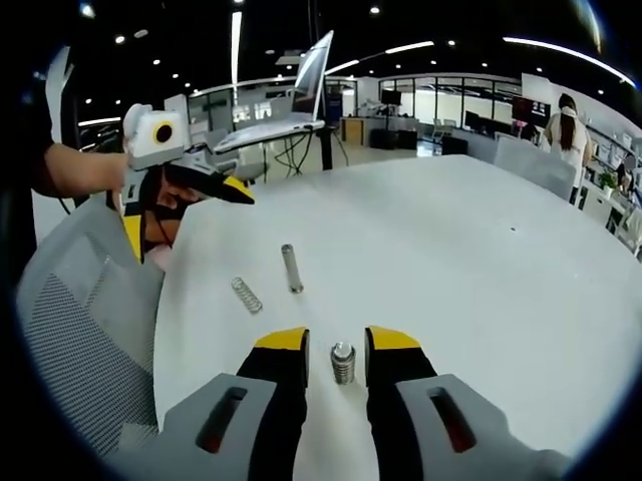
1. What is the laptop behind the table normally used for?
It is normally used for computing work, such as typing or running programs.
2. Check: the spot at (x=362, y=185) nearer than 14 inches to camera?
no
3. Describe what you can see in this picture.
Your yellow-tipped gripper is over a white table with a few small metal parts, including a spring, while another hand-held gripper is at the left and an open office is in the background.
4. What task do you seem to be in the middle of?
Handling small metal parts
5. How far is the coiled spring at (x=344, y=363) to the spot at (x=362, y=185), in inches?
Estimated: 17 inches.
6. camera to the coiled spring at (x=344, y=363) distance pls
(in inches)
5 inches from the camera.
